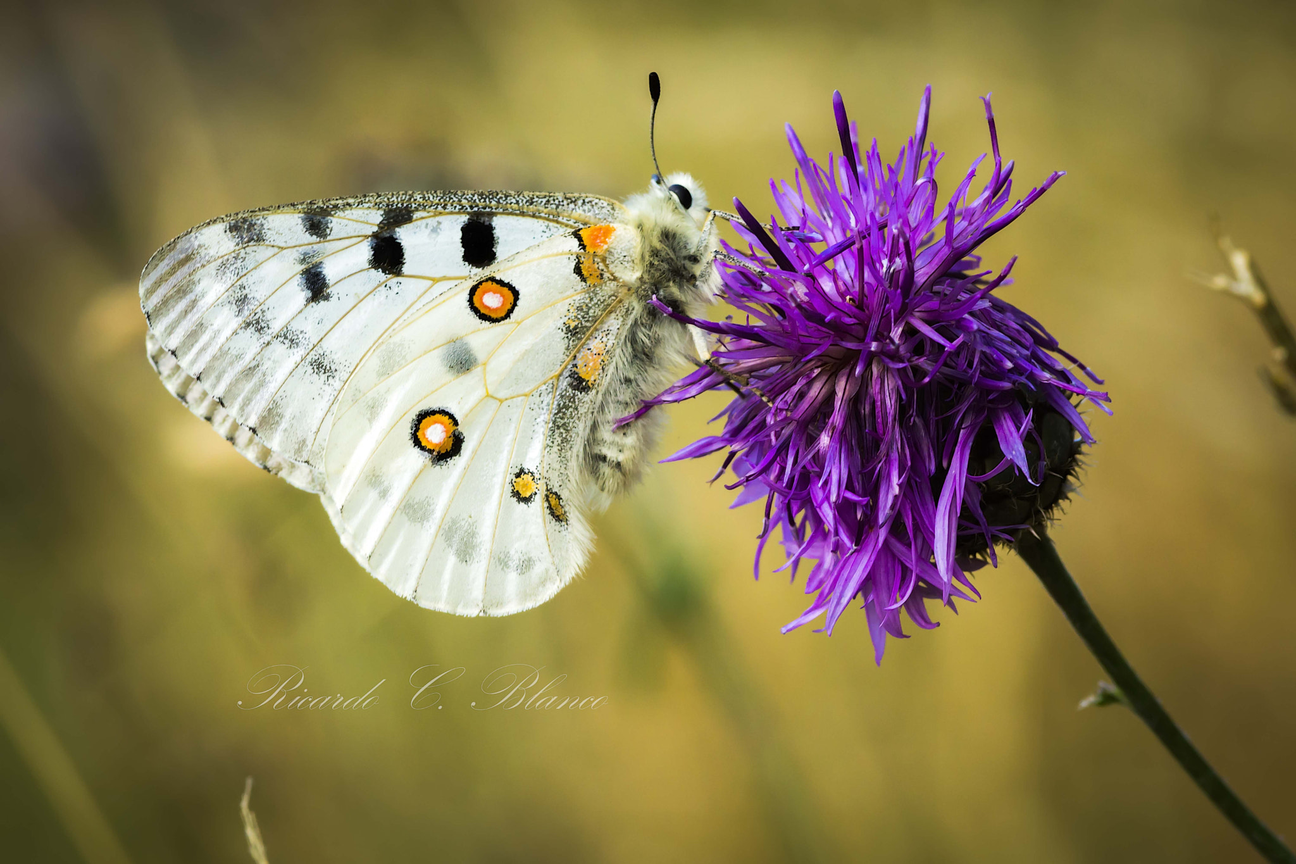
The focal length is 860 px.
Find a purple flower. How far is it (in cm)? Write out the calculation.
Location: (888, 382)
Endpoints: (838, 95), (903, 635)
Size in the image = √((903 - 838)² + (635 - 95)²) = 544 px
Actual size ≈ 3.6 cm
Distance from the camera = focal length · actual size / size in the image = 860 · 3.6 / 544 = 5.7 cm
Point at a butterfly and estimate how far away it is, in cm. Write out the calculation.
Location: (441, 366)
Endpoints: (150, 360), (705, 355)
Size in the image = √((705 - 150)² + (360 - 355)²) = 555 px
Actual size ≈ 5.0 cm
Distance from the camera = focal length · actual size / size in the image = 860 · 5.0 / 555 = 7.7 cm
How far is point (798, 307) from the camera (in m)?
0.06
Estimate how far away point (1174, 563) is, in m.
0.10
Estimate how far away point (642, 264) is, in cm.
7.5
